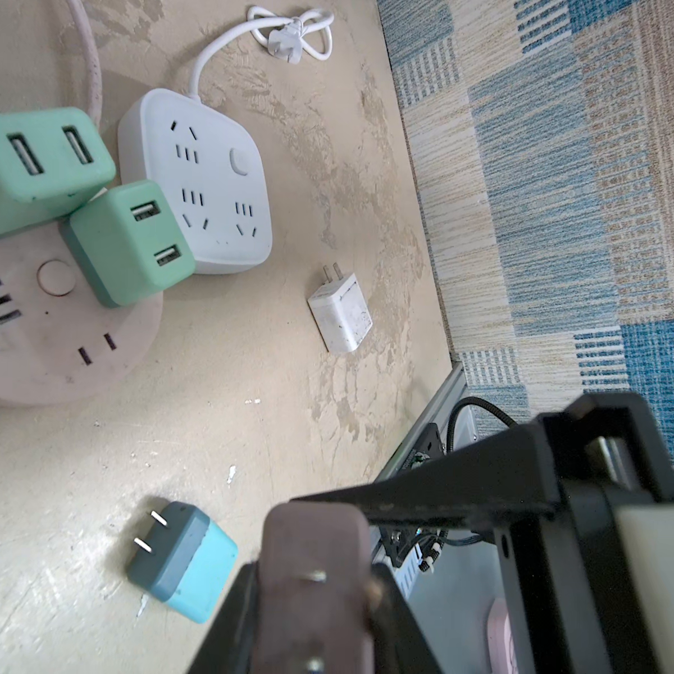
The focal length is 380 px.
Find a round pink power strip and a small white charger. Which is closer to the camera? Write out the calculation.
Round pink power strip: pixel (19, 326), depth ~ 15.0 cm
Small white charger: pixel (342, 312), depth ~ 34.4 cm
Depths: 15.0 < 34.4
Closer: round pink power strip
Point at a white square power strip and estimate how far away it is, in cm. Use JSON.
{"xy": [199, 181], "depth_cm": 23.2}
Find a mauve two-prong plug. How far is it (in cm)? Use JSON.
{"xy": [314, 560], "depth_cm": 8.5}
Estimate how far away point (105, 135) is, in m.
0.220
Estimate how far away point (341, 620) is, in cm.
7.9
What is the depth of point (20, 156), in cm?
12.0
